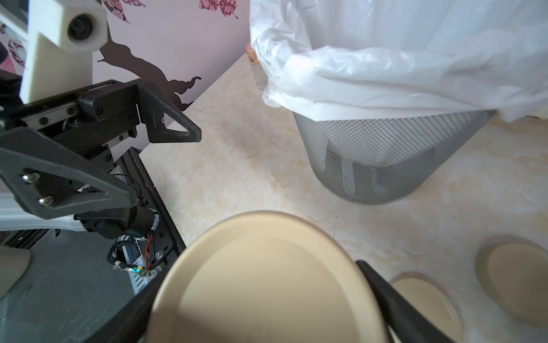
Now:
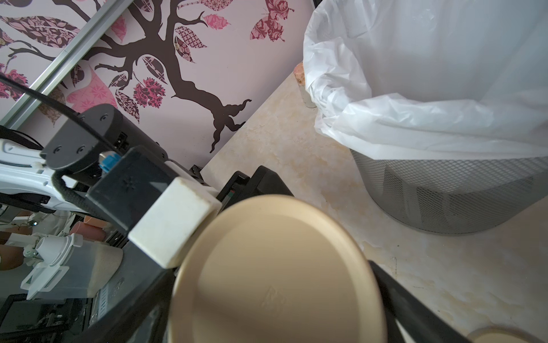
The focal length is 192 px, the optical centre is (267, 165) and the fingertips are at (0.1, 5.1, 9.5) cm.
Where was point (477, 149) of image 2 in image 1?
[400, 104]
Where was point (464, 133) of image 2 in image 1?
[391, 83]
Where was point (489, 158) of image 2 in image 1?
[409, 115]
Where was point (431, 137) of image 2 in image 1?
[364, 91]
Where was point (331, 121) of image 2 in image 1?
[276, 81]
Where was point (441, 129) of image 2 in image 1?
[372, 79]
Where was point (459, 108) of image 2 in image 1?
[388, 55]
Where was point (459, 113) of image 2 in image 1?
[387, 59]
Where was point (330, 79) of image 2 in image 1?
[275, 34]
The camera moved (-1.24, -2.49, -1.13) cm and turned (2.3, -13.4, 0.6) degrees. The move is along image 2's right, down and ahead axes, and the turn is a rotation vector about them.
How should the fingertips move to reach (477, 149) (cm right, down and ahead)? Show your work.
Same point in image 1: (400, 104)
Lens distortion: small
Without the rotation = (400, 104) rotated by (-2.3, 13.4, -0.6) degrees = (477, 98)
Disparity in y = 98 - 149 = -51 px
Pixels from centre = 98 - 165 = -67 px
Depth = (focal length × move down - pixels from centre × move ahead) / disparity = (192 × (-2.49) - (-67) × (-1.13)) / (-51) = (-478.08 - 75.71) / (-51) = -553.79 / (-51) = 10.9 cm
Right of the camera = (x - centre x) × depth / focal length = (477 - 267) × 10.9 / 192 = 11.9 cm
Down from the camera = (y - centre y) × depth / focal length = (149 - 165) × 10.9 / 192 = -0.9 cm
From the fingertips = (right, down, depth) - fingertips = (11.9, -0.9, 10.9) - (0.1, 5.1, 9.5) = (11.8, -6.0, 1.4) cm
Between the fingers? no
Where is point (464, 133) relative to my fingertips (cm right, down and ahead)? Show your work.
Same point in image 1: (391, 83)
Lens distortion: small
Without the rotation = (391, 83) rotated by (-2.3, 13.4, -0.6) degrees = (463, 74)
Disparity in y = 74 - 133 = -59 px
Pixels from centre = 74 - 165 = -91 px
Depth = (focal length × move down - pixels from centre × move ahead) / disparity = (192 × (-2.49) - (-91) × (-1.13)) / (-59) = (-478.08 - 102.83) / (-59) = -580.91 / (-59) = 9.8 cm
Right of the camera ≈ 10.1 cm
Down from the camera ≈ -1.5 cm
From the fingertips = (right, down, depth) - fingertips = (10.1, -1.5, 9.8) - (0.1, 5.1, 9.5) = (10.0, -6.6, 0.3) cm
Between the fingers? no
